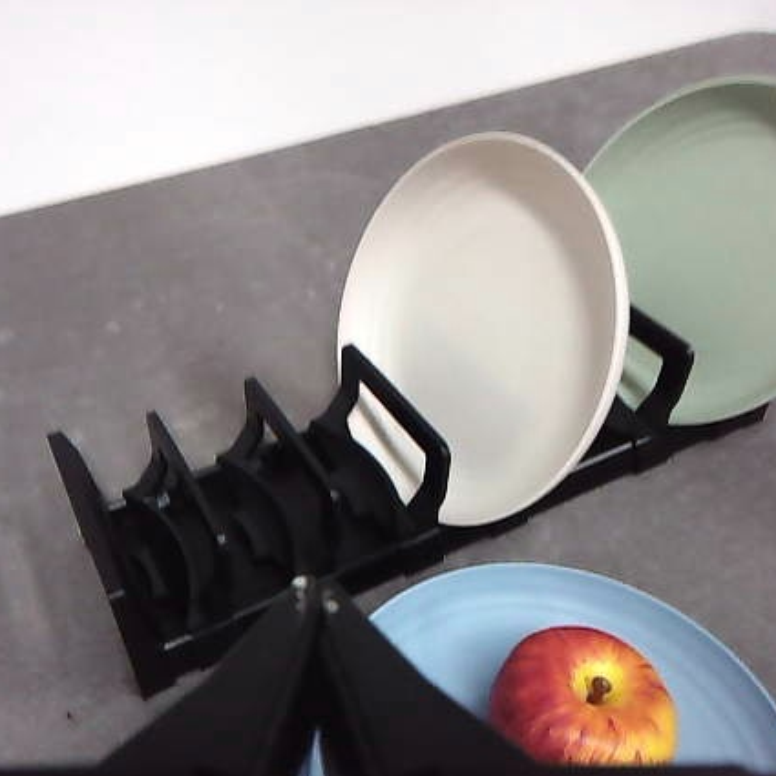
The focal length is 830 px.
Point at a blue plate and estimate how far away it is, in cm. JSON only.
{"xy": [457, 621], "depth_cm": 40.2}
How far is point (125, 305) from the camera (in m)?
0.643
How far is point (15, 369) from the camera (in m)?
0.590
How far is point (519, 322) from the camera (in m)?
0.424
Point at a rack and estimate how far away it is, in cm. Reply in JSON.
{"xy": [185, 543], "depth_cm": 43.8}
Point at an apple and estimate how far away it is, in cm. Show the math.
Location: (579, 698)
Edges: (492, 695), (669, 695)
Apparent span = 669 - 492 = 177 px
Real span ≈ 6.7 cm
Distance = focal length · real span / apparent span = 830 · 6.7 / 177 = 31.4 cm
